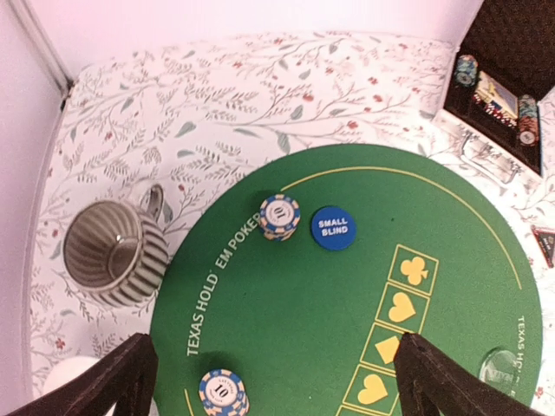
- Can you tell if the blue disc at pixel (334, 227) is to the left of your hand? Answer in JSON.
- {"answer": false}
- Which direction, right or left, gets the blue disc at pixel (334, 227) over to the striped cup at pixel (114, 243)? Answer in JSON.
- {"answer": "left"}
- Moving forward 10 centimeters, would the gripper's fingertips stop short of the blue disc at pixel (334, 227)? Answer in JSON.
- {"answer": true}
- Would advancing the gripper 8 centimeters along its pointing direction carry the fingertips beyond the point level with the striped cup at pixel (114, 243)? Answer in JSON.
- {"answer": false}
